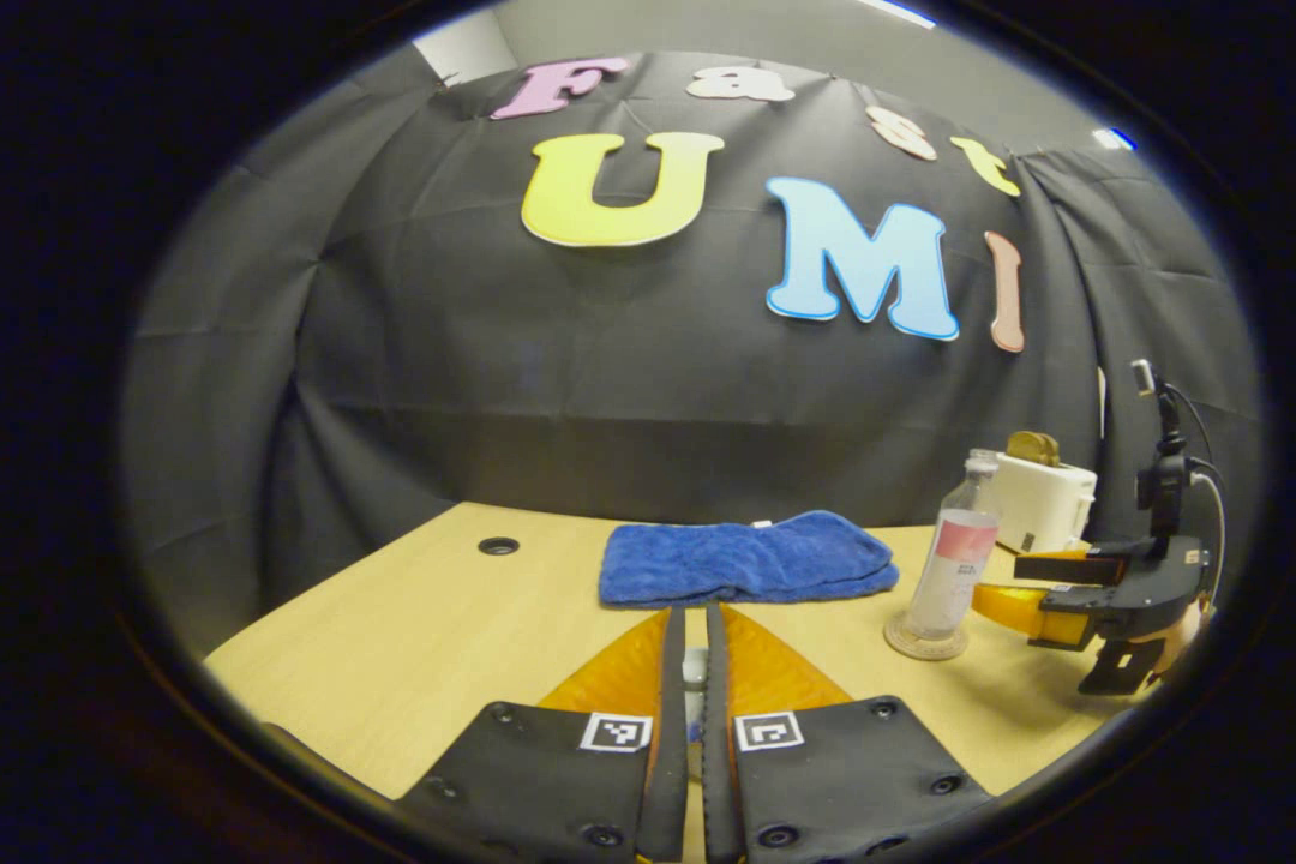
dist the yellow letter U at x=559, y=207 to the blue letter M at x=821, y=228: 45.8 centimeters
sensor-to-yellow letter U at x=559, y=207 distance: 51.2 centimeters
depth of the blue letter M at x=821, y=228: 56.0 centimeters
